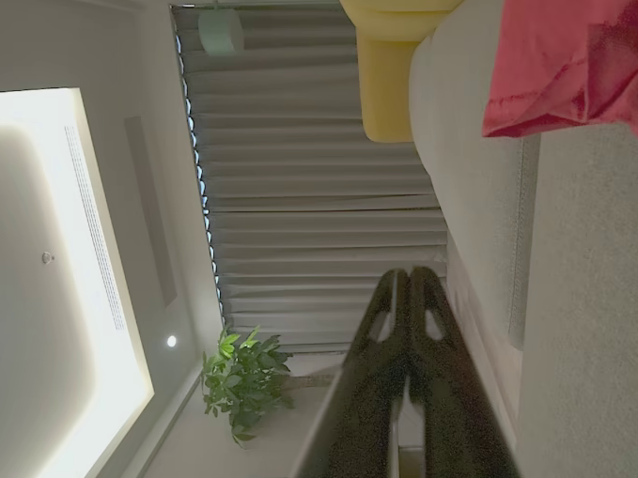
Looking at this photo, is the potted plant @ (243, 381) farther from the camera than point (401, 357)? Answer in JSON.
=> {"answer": true}
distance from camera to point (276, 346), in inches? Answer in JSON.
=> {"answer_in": 141.0}
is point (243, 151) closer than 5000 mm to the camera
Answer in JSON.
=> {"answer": true}
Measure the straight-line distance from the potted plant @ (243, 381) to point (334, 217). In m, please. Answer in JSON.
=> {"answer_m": 1.449}
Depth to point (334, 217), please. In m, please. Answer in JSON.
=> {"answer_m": 3.911}
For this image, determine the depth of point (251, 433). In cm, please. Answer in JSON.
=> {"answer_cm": 354.0}
